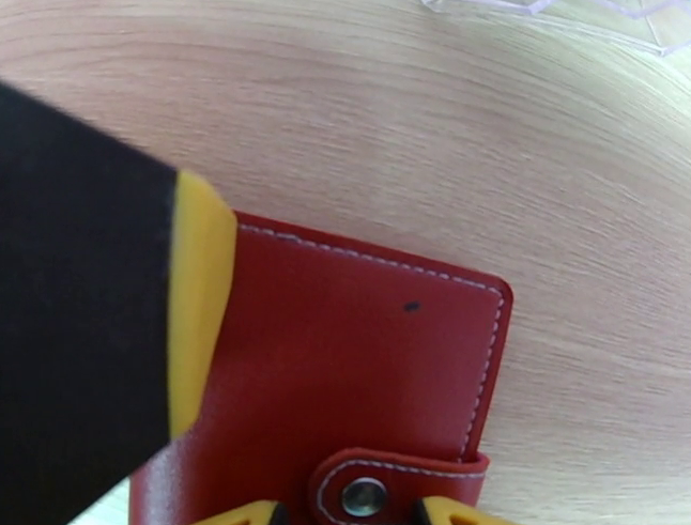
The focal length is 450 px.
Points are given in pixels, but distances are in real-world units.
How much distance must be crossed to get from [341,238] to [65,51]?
0.341ft

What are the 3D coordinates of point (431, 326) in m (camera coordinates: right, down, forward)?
(0.018, 0.013, 0.094)

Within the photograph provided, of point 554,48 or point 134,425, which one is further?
point 554,48

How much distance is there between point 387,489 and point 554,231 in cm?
7.6

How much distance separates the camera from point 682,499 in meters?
0.107

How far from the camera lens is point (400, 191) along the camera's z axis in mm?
107

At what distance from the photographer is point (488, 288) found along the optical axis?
0.318 ft

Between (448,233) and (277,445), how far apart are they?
0.062 metres

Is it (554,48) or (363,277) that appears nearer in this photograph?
(363,277)

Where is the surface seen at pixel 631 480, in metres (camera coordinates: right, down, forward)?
(0.091, 0.067, 0.106)

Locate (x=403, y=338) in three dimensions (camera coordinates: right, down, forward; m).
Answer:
(0.012, 0.016, 0.093)

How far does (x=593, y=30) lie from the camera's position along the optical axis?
11.5 centimetres

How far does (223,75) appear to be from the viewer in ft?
0.347

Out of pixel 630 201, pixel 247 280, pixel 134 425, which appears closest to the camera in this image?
pixel 134 425

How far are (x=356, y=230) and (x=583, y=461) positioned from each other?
0.299 ft

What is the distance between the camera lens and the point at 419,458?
3.46 inches

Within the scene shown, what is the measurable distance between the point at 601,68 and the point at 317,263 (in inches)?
4.30

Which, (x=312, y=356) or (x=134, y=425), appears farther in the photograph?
(x=312, y=356)

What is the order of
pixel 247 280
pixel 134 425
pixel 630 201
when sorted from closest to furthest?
pixel 134 425 → pixel 247 280 → pixel 630 201

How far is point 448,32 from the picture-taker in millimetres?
111

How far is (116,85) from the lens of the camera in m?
0.104

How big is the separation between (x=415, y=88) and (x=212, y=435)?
0.313 feet

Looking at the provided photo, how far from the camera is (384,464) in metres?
0.085
